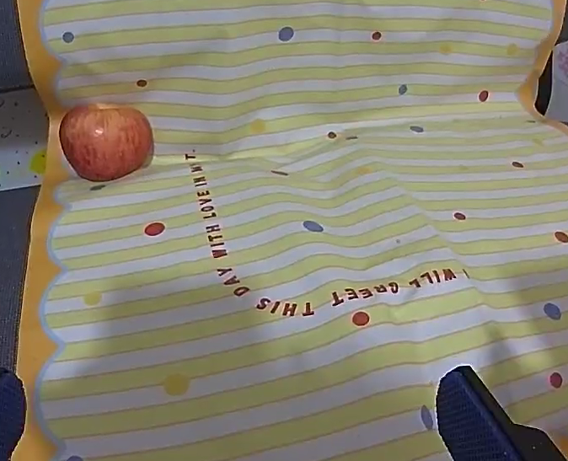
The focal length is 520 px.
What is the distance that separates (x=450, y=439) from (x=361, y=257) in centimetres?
25.0

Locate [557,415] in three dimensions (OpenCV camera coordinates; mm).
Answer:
(171, 112, 274)

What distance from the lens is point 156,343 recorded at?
0.295 m

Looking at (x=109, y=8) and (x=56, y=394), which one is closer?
(x=56, y=394)

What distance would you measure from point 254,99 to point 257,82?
19 mm

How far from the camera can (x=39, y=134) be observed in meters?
0.580

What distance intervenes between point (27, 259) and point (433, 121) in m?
0.424

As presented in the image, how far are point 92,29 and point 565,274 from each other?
42.6cm

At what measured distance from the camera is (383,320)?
0.974 feet

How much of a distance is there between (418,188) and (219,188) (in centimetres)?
16.5

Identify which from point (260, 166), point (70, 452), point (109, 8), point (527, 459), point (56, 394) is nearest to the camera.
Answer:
point (527, 459)

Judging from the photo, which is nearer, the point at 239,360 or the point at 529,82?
the point at 239,360

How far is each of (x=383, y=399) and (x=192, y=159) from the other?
0.313 metres

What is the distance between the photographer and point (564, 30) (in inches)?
21.10

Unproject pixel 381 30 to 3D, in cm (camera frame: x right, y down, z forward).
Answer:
(9.8, -19.4, 47.7)

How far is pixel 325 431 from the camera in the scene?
0.253 m

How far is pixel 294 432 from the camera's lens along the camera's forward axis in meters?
0.253

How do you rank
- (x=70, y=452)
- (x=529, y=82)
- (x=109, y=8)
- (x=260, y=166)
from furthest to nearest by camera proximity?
(x=529, y=82) > (x=260, y=166) > (x=109, y=8) > (x=70, y=452)

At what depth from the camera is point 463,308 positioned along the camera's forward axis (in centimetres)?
31.3

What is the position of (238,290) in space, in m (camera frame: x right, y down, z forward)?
(-0.029, 0.038, 0.326)

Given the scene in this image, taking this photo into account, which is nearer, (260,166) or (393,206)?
(393,206)

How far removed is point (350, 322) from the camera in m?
0.296

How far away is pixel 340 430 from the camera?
25.4 centimetres
